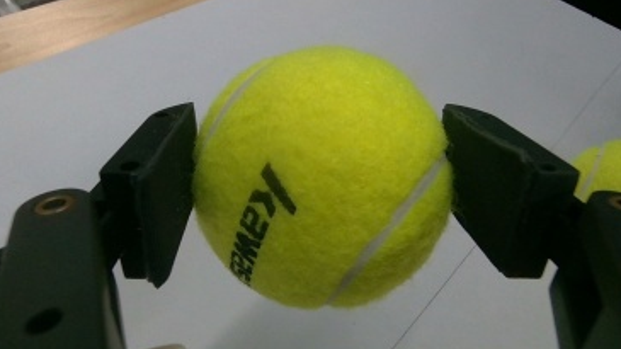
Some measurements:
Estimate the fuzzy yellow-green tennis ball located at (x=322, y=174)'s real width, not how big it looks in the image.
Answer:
52 millimeters.
